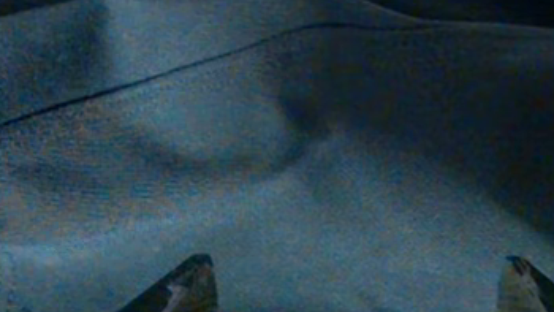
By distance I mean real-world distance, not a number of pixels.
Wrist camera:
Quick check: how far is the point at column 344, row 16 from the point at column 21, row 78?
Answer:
Approximately 9.4 centimetres.
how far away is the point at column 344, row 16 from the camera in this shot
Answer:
Approximately 13.5 centimetres.
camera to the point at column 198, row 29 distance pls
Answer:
Approximately 14.4 centimetres.
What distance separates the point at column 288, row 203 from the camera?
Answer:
Approximately 15.1 centimetres.
